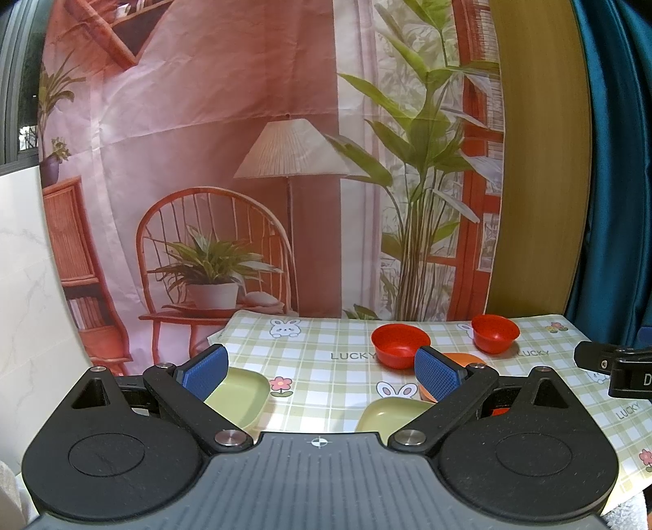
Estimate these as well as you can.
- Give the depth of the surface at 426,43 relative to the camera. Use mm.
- 447 mm, roughly.
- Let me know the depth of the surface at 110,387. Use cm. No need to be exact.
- I'd estimate 7 cm.
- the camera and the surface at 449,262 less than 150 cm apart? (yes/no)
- yes
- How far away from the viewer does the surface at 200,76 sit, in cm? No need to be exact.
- It's about 49 cm away.
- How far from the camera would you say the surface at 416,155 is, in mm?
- 555 mm from the camera.
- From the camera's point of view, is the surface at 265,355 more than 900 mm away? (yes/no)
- no
